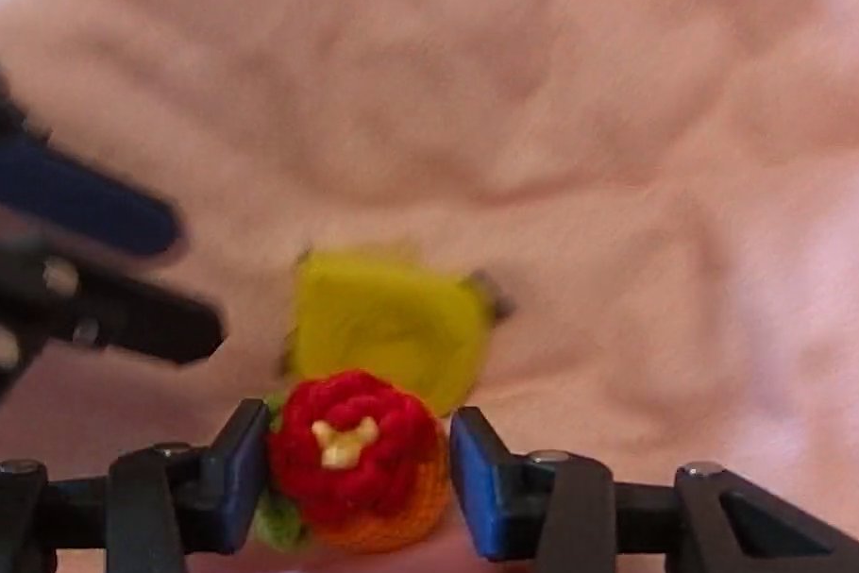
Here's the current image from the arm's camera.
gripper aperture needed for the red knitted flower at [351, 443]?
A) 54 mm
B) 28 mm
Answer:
B) 28 mm
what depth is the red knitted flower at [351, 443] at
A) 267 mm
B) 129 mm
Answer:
B) 129 mm
